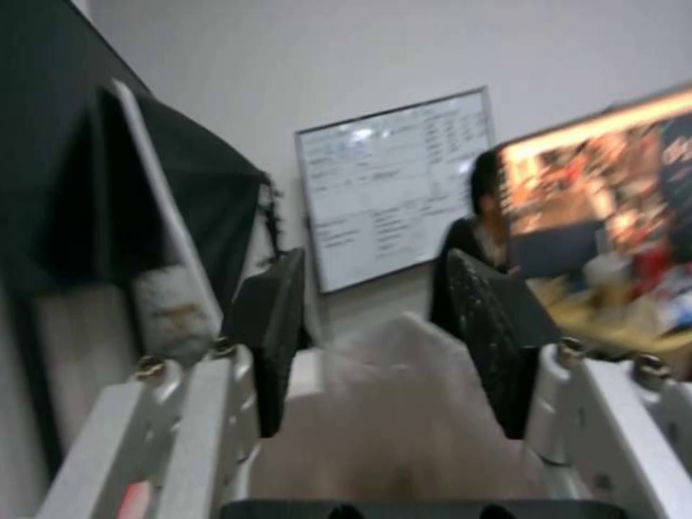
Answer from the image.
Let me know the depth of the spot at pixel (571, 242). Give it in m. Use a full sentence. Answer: Measured from the camera, the spot at pixel (571, 242) is 1.08 m away.
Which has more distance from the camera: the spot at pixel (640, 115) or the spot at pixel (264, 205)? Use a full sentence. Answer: Checking the spot at pixel (264, 205) against the spot at pixel (640, 115), the farther from the camera turns out to be the spot at pixel (264, 205).
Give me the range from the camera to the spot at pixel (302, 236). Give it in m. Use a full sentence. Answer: The distance between the lens and the spot at pixel (302, 236) is 2.50 m.
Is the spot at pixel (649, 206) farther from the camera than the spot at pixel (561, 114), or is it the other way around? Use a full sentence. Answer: For the spot at pixel (649, 206) versus the spot at pixel (561, 114), the deeper object is the spot at pixel (561, 114).
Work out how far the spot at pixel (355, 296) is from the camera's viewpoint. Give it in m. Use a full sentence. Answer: The spot at pixel (355, 296) lies at roughly 2.67 m from the camera.
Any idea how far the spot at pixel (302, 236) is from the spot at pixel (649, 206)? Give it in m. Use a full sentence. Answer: The spot at pixel (649, 206) lies at a distance from the spot at pixel (302, 236) of about 1.92 m.
